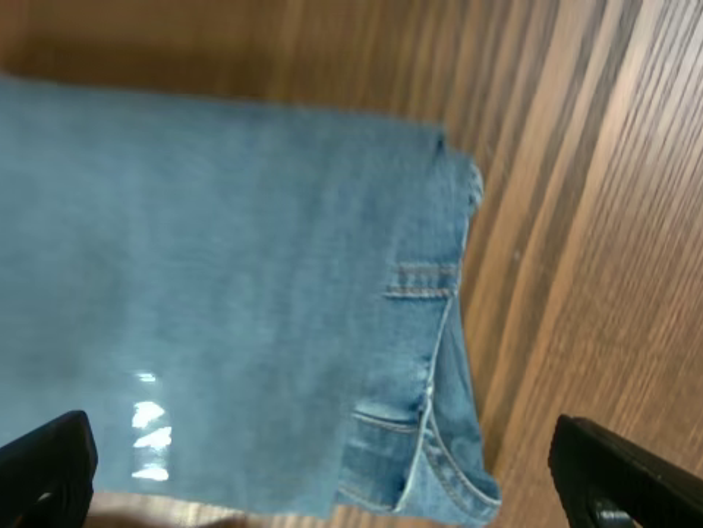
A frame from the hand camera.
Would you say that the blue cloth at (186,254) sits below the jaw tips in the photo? No.
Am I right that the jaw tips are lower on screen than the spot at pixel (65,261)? Yes.
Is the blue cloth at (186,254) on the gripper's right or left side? Left!
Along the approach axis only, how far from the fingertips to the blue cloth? 3.5 in ahead.
